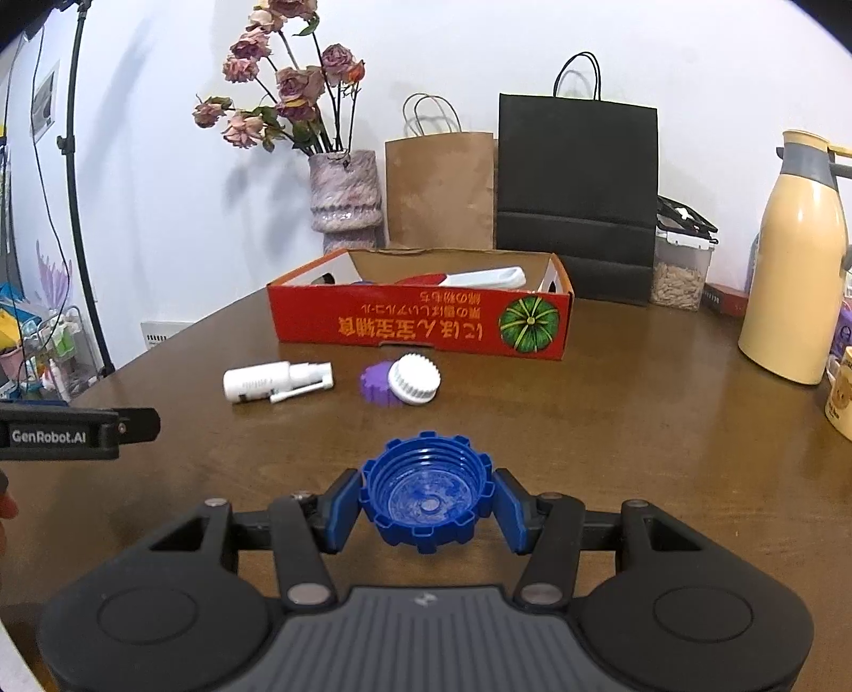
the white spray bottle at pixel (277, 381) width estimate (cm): 3.3
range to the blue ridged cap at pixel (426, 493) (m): 0.142
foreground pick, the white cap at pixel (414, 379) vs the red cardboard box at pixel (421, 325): white cap
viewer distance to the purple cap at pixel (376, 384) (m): 0.317
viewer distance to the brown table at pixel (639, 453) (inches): 9.9
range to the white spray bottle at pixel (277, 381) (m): 0.320
